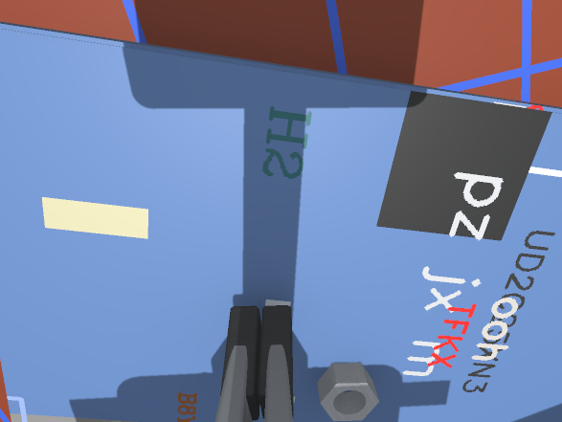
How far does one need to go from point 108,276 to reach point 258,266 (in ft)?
0.14

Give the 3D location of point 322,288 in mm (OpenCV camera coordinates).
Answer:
(12, 23, 114)

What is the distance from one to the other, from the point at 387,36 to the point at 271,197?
0.05 meters

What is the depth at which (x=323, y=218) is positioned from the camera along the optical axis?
10.6 centimetres

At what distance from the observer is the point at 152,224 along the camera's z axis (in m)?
0.10

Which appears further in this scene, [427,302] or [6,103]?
[427,302]

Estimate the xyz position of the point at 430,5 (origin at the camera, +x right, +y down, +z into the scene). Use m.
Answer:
(0.037, -0.051, 0.098)

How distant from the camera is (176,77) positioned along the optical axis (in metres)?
0.09

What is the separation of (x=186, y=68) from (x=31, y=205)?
0.05 m

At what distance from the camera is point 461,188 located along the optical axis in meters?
0.10

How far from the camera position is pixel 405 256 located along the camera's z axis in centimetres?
11.1

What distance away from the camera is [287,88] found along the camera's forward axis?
0.09 meters

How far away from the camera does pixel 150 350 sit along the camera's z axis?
12.2 cm

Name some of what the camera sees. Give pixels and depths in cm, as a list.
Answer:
- book (279, 211): 10.5 cm
- nut (348, 400): 12.8 cm

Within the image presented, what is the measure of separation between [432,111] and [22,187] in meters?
0.10

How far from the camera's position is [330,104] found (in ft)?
0.31
